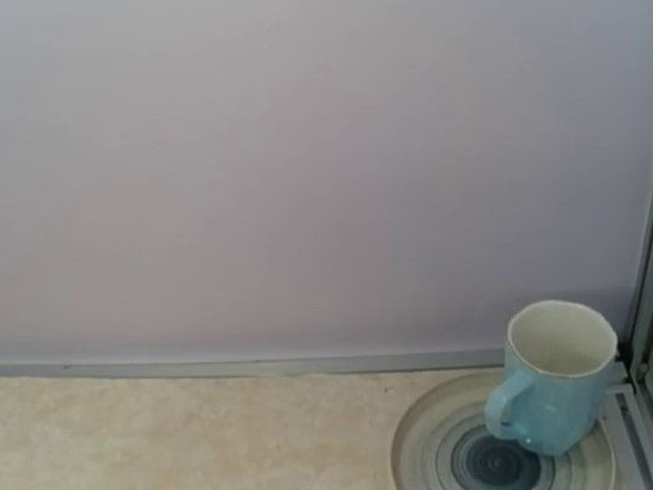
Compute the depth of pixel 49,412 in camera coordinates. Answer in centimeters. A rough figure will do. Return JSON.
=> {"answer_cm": 61}
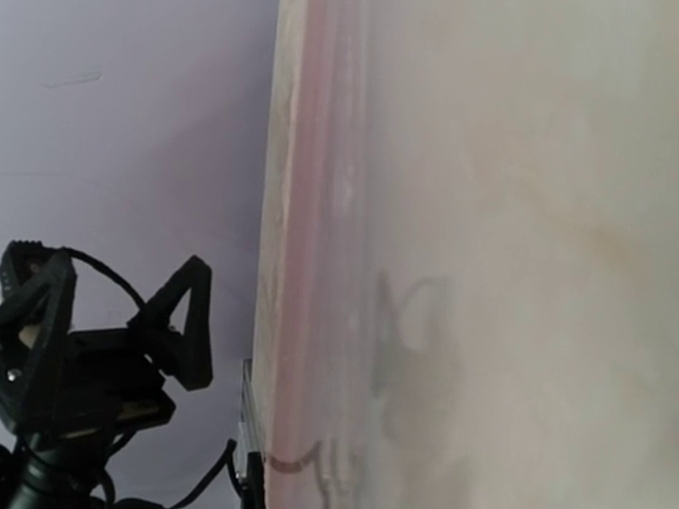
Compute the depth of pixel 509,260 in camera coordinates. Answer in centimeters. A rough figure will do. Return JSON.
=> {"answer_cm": 15}
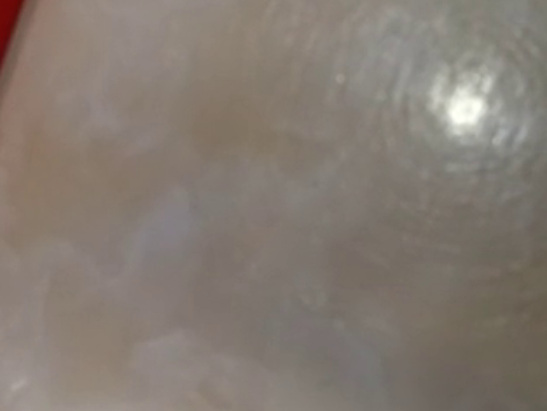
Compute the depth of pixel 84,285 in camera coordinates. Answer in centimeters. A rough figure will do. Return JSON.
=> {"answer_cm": 16}
